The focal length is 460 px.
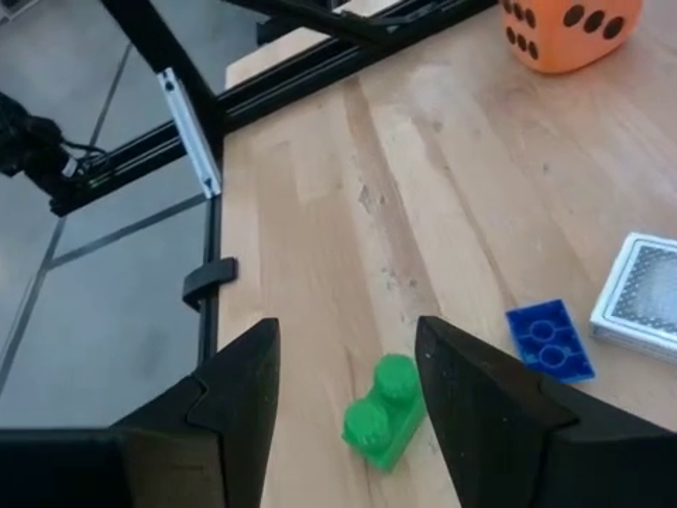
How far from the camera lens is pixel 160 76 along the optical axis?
504 millimetres

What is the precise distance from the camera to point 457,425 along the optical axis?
0.085 m

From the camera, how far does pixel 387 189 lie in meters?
0.410

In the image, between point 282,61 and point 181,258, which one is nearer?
point 282,61

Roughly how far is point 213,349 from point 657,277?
0.312m

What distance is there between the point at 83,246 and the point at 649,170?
7.539ft

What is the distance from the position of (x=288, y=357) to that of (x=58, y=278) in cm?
211.8

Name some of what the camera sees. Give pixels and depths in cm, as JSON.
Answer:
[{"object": "green brick", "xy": [385, 414], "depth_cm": 26.1}]

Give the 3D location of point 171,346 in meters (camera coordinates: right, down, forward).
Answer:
(-0.574, 0.317, 1.517)

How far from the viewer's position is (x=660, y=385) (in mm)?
250

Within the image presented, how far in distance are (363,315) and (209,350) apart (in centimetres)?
13.8

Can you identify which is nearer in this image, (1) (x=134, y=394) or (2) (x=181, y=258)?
(1) (x=134, y=394)

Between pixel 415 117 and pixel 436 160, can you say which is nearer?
pixel 436 160

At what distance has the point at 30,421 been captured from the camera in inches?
61.19

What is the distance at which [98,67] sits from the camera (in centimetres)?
356.8

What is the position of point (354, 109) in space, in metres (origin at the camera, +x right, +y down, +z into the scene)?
(0.017, -0.158, 0.502)

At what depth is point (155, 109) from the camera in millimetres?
2681

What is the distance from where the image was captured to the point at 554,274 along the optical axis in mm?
307
